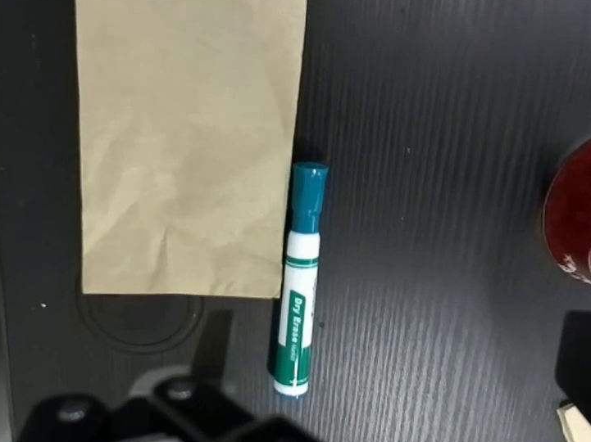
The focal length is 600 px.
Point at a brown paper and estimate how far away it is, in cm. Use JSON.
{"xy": [188, 30], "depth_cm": 29.0}
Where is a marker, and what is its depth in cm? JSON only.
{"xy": [308, 171], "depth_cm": 29.7}
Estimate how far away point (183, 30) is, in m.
0.290
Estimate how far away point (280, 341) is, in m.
0.333
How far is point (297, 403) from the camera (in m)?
0.367
